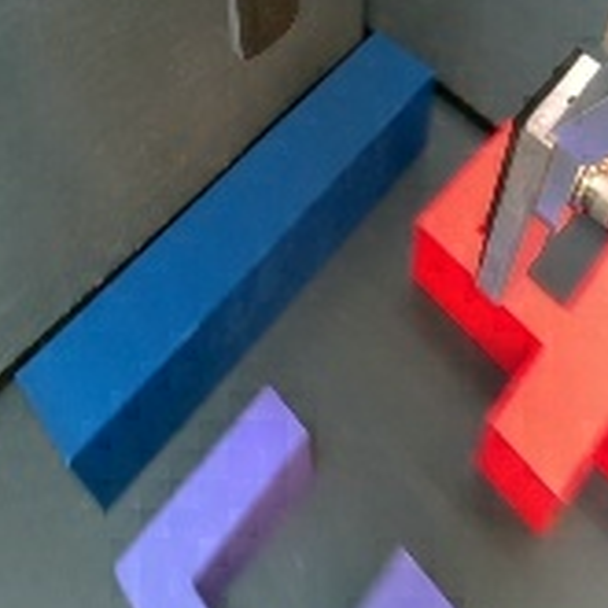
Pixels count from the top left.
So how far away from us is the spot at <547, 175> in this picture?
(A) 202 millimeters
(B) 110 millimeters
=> (B) 110 millimeters
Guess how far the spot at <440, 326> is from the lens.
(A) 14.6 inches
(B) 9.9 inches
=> (B) 9.9 inches
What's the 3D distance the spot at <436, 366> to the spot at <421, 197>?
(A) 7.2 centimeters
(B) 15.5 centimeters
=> (A) 7.2 centimeters
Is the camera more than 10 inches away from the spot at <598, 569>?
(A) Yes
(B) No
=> (B) No
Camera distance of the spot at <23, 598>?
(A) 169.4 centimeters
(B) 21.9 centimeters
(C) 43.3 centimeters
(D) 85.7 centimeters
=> (B) 21.9 centimeters
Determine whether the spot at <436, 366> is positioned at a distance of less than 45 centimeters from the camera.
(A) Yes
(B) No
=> (A) Yes
